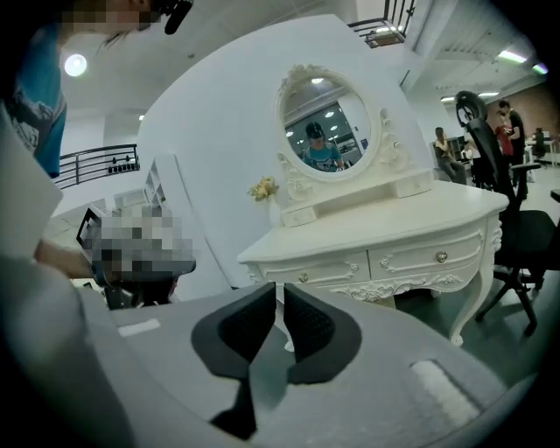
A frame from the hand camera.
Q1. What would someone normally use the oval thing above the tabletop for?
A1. It is a mirror, normally used for looking at your own reflection.

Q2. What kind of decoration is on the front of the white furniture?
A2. It has ornate, raised scroll-like carvings.

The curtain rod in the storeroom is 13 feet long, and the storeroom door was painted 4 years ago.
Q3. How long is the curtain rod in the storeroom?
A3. 13 feet

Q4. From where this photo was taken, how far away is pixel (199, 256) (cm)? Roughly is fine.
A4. Roughly 130 centimetres.

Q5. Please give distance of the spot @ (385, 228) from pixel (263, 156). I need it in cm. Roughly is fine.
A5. Roughly 74 centimetres.

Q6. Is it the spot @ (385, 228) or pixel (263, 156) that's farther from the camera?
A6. Pixel (263, 156).

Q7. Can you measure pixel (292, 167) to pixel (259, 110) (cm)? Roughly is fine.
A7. Roughly 44 centimetres.

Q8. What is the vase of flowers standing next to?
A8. The oval mirror

